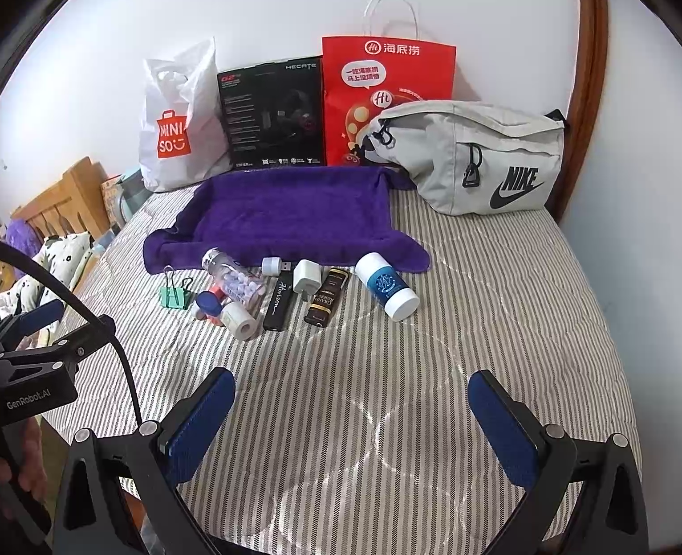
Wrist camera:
closer one (the blue-and-white cylindrical bottle at pixel (387, 285), the purple towel at pixel (289, 215)):
The blue-and-white cylindrical bottle
3D dist the purple towel at pixel (289, 215) to the soft striped bed at pixel (480, 300):
29.9 cm
sensor-to-soft striped bed at pixel (480, 300) distance:
29.5 cm
the striped bedcover at pixel (436, 367) camera depth:
24.3 cm
the spot at (227, 459) compared to the spot at (298, 523), nearer:
The spot at (298, 523)
closest between the spot at (317, 337) and the spot at (261, 216):
The spot at (317, 337)
the spot at (286, 400) depth from viewpoint:
22.8 cm
